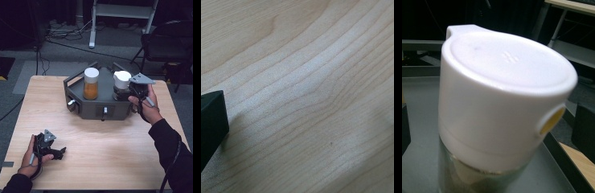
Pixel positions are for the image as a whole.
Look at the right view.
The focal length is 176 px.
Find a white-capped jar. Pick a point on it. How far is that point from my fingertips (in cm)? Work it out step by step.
Where the fingertips would meet: at (487, 106), depth ≈ 11.2 cm
White-capped jar: at (501, 108), depth ≈ 6.6 cm
Forward = object depth - fingertip depth = 6.6 - 11.2 = -4.6 cm
Right of the fingertips ≈ 0.1 cm
Down from the fingertips ≈ -0.2 cm
Total distance = √(forward² + right² + down²) = √((-4.6)² + 0.1² + (-0.2)²) = 4.6 cm
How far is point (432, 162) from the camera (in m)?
0.181
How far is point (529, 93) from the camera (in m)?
0.062
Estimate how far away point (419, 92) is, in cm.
25.9
